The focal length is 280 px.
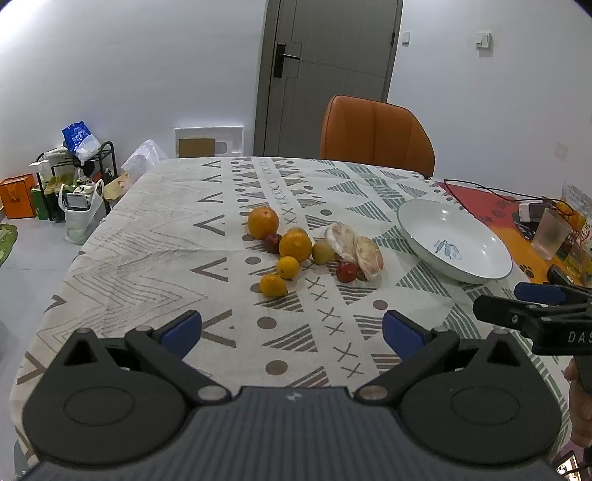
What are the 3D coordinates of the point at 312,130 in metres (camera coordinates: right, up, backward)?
(0.127, 0.773, -1.714)

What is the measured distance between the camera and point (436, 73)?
111.3 cm

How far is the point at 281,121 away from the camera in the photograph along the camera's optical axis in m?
1.645

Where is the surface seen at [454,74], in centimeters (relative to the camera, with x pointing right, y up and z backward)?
(79.6, 85.2, -98.8)

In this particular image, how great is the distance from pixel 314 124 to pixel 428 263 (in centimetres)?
159.2

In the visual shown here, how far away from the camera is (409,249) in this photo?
14.65 inches

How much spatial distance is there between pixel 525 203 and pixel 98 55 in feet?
7.354

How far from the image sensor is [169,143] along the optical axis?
62.27 inches

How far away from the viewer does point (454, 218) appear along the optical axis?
0.427m

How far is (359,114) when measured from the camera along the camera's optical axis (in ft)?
2.731

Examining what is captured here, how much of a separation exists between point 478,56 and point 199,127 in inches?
63.45

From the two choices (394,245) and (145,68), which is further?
(145,68)

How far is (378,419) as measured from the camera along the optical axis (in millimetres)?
49

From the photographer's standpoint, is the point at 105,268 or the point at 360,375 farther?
the point at 105,268

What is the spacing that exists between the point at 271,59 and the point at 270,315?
5.437 ft

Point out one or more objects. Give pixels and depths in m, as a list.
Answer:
- table (155, 237): 0.326 m

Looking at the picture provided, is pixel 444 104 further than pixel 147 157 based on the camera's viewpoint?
No

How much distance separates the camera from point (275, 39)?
1.314 metres
